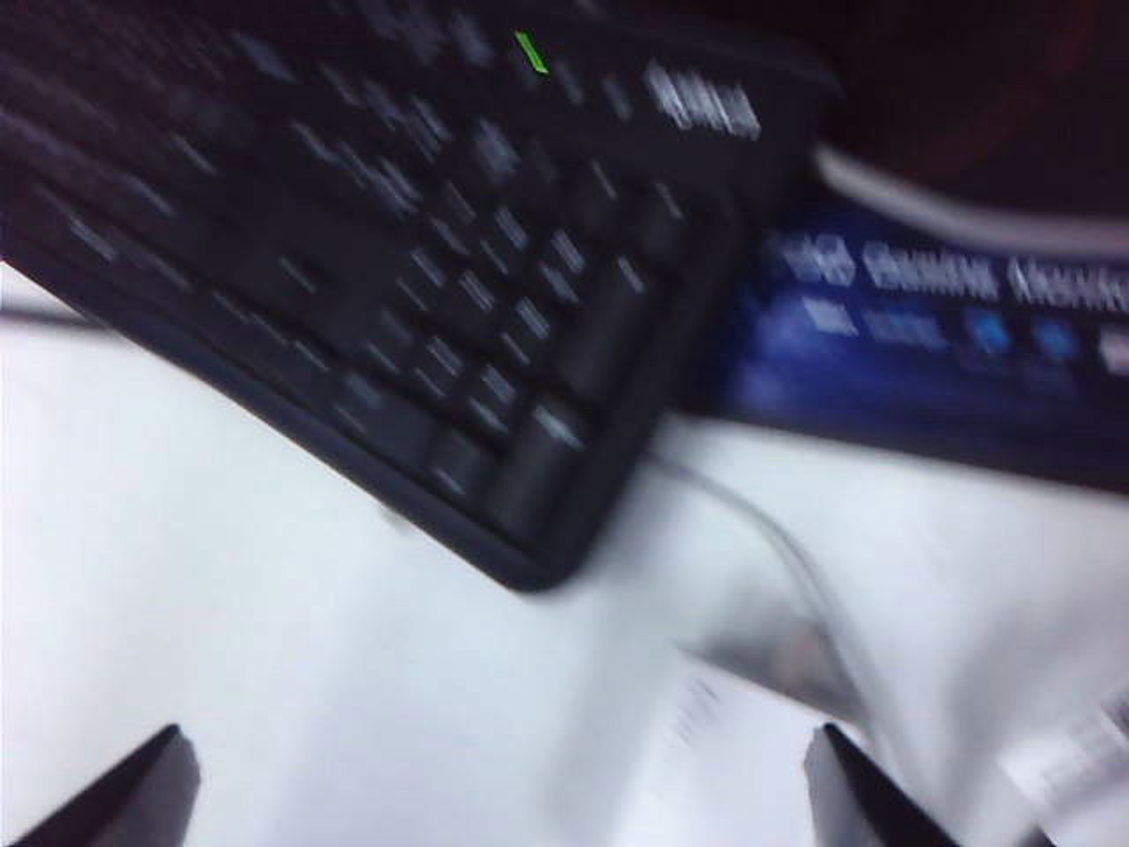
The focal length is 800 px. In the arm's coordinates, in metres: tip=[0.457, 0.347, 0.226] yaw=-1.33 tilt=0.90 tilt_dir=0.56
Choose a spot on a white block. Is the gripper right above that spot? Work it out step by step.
White block: pixel (715, 750)
Spot straight below the gripper: (689, 701)
Offset right in the picture: about 0.006 m
Offset up in the picture: about -0.011 m
Picture right, in the arm's axes = (cos(yaw), sin(yaw)) = (cos(-1.33), sin(-1.33)) = (0.238, -0.971)
Picture up, in the arm's axes = (-sin(yaw), cos(yaw)) = (0.971, 0.238)
Move = offset right * picture right + offset up * picture up = 0.006 * (0.238, -0.971) + (-0.011) * (0.971, 0.238) = (-0.009, -0.008) m
New position = tip + move = (0.457, 0.347) + (-0.009, -0.008) = (0.448, 0.339) m
Length of the move = sqrt((-0.009)^2 + (-0.008)^2) = 0.012 m
Lined up (within 0.02 m)? 0.012 < 0.02, so yes
